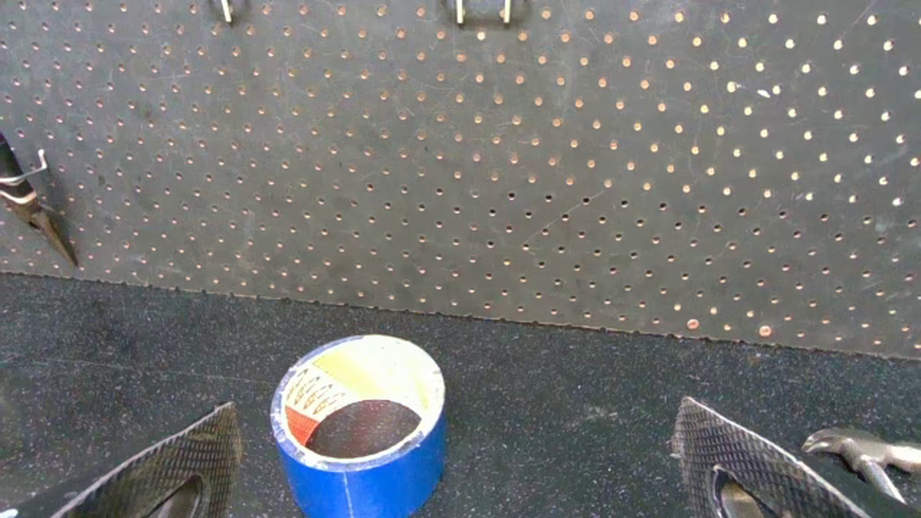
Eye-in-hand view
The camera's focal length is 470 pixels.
[request] how far to strafe and how far to raise or lower to aim at the tape roll
Report lengths in centimeters. Roughly is fine.
[reply] Move 6 cm left and 15 cm down.
[request] Quick check: fingertips to the pegboard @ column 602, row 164, along the approach axis, how far (centimeters)? Roughly is fine.
[reply] 24 cm from the fingertips.
[request] Compute the distance along the gripper's forward axis from the finger tips to the tape roll. Report lengths in centimeters. Roughly is fine.
[reply] Roughly 13 cm.
[request] If you want to line up with the pegboard, is it a left or a right move?
[reply] Right, as far as I can tell.
